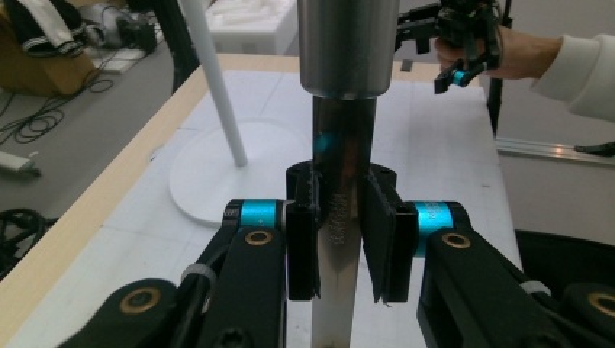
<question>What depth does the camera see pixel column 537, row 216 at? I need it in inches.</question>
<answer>~42.5 inches</answer>
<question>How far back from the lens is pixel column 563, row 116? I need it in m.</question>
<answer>~1.398 meters</answer>
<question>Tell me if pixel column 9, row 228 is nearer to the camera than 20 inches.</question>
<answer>Nope</answer>
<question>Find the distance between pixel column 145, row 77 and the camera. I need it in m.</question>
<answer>~1.933 meters</answer>
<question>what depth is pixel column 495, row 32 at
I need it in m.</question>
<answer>~0.348 meters</answer>
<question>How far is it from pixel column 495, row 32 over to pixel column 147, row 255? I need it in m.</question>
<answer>~0.478 meters</answer>
